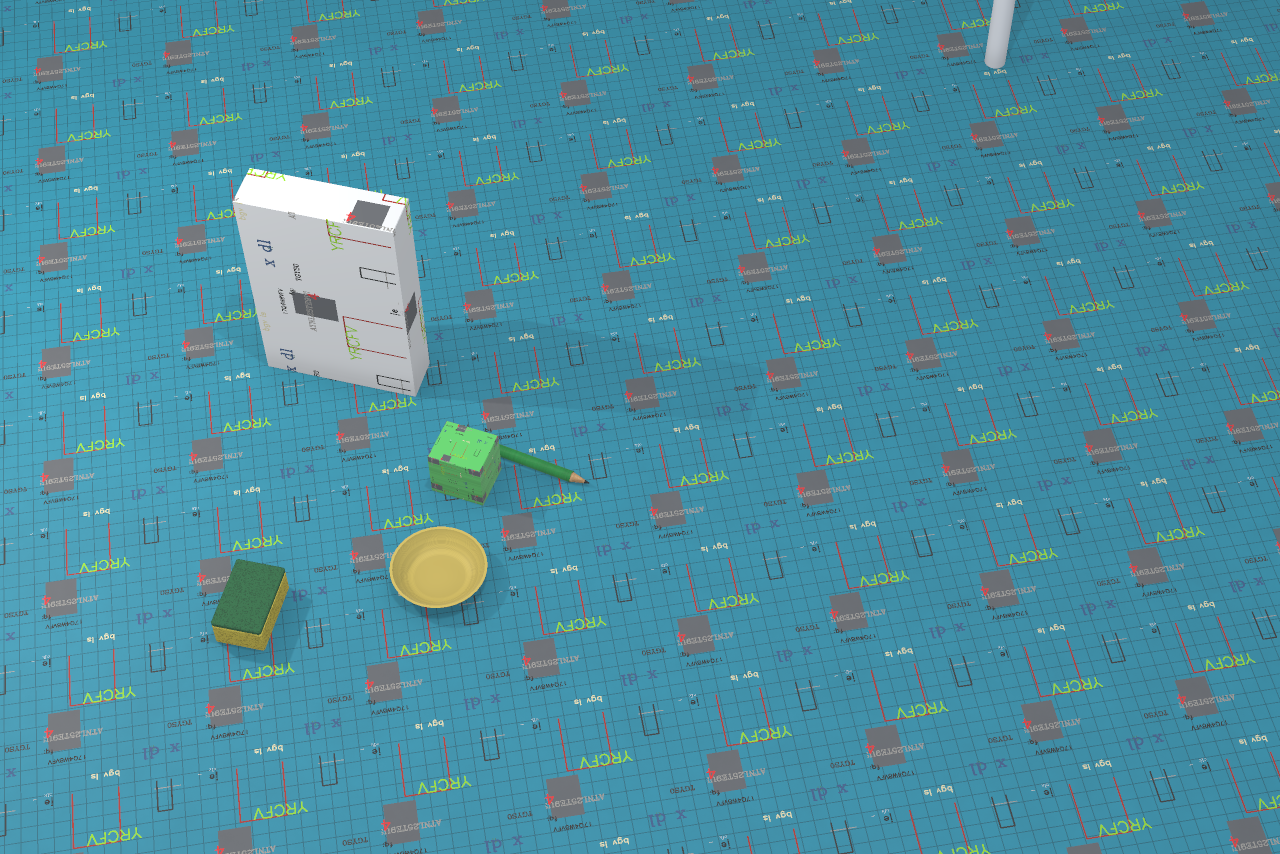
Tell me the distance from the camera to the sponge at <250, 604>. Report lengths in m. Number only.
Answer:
2.50
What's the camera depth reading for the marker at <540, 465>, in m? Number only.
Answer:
2.65
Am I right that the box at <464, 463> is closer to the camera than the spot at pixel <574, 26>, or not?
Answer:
Yes
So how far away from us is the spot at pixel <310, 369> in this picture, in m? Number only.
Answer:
2.74
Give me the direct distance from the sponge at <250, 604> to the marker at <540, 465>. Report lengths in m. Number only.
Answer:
0.38
